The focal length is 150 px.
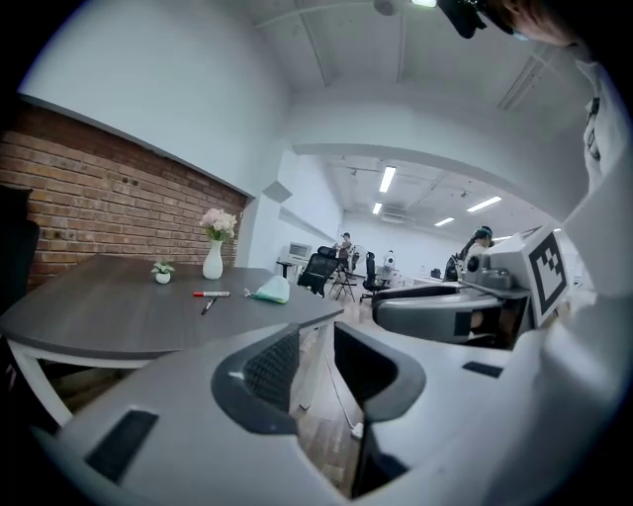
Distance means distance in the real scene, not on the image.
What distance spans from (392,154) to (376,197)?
3.407 metres

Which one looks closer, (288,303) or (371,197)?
(288,303)

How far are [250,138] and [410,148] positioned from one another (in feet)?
5.130

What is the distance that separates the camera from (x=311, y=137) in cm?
142.8

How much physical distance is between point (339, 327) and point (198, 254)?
1433 mm

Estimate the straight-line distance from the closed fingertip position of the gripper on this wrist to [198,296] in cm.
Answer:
58.1

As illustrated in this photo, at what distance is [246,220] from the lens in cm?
149.6

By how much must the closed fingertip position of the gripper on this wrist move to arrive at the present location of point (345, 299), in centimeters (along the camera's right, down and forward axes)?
(60.3, 99.4, 305.3)

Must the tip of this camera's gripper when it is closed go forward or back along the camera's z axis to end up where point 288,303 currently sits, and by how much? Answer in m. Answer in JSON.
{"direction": "forward", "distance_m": 0.515}

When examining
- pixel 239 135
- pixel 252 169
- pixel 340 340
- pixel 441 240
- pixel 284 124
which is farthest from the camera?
pixel 441 240

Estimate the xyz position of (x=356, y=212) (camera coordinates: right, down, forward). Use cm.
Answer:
(140.6, -143.1, 523.4)

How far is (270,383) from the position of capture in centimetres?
6.8

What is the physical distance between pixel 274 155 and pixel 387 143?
3.854ft

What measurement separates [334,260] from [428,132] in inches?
73.81

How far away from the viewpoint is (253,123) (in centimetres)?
113.0

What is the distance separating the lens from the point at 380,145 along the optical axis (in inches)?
48.72

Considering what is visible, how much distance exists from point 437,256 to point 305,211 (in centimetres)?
489.6

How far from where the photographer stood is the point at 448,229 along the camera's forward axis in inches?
172.28

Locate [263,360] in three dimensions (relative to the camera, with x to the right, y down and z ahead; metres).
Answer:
(-0.029, 0.057, 0.067)

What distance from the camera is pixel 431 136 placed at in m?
1.078

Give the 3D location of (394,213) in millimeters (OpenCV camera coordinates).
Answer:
(2689, -1355, 4853)

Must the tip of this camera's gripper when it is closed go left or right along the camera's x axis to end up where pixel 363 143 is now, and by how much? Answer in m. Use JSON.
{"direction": "right", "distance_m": 0.452}

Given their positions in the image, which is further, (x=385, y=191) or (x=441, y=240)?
(x=441, y=240)

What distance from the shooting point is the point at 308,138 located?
1.437m

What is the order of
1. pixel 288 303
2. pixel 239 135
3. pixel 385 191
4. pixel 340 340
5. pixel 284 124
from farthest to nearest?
pixel 385 191, pixel 284 124, pixel 239 135, pixel 288 303, pixel 340 340

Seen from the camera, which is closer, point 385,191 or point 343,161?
point 343,161

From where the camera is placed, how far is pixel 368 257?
3.208 m
